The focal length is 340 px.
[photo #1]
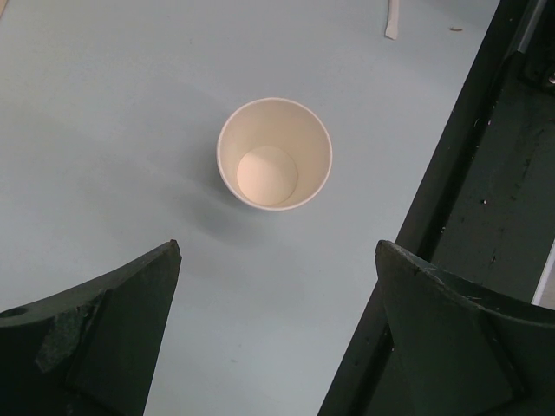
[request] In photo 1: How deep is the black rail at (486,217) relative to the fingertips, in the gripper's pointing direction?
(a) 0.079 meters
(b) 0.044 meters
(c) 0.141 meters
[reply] c
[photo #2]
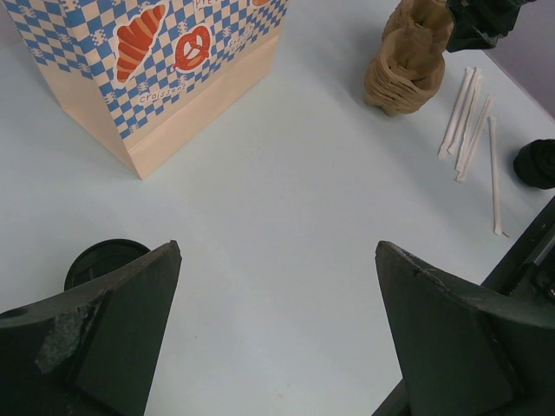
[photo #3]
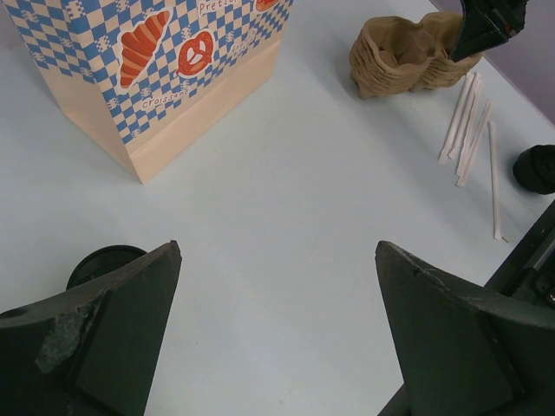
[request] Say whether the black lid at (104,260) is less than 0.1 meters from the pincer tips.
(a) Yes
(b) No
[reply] b
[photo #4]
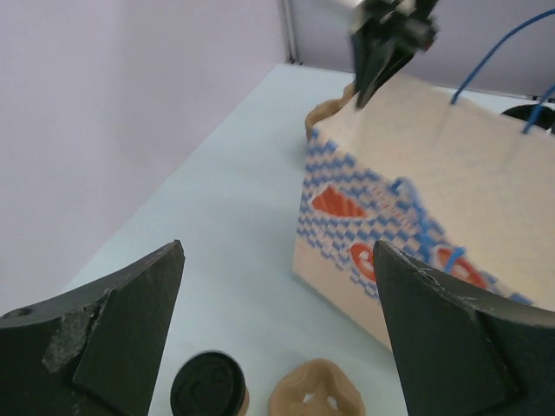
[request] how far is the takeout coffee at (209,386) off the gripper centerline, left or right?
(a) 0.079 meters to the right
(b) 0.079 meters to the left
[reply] b
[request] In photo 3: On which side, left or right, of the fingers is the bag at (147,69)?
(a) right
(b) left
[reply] b
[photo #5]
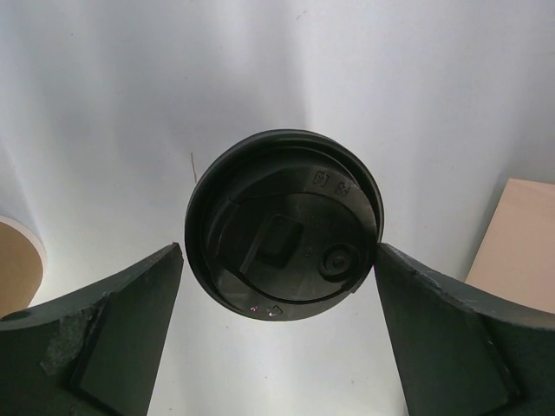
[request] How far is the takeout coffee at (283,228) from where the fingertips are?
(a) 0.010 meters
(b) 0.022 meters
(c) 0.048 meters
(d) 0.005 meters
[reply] b
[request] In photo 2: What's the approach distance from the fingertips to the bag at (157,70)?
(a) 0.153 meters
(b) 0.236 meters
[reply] b
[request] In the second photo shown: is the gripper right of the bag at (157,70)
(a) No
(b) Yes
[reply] b
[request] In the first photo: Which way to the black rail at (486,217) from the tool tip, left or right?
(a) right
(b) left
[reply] a
